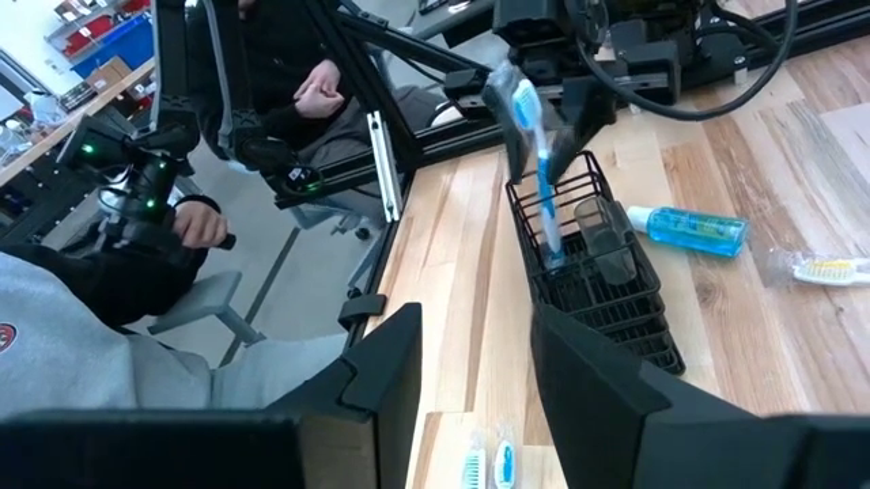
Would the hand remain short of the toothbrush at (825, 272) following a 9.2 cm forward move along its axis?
Yes.
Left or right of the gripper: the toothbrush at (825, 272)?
Right.
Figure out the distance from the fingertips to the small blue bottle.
Approx. 31.8 cm.
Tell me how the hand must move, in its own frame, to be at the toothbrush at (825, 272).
Right 25.4 cm, then down 6.5 cm, then forward 17.6 cm.
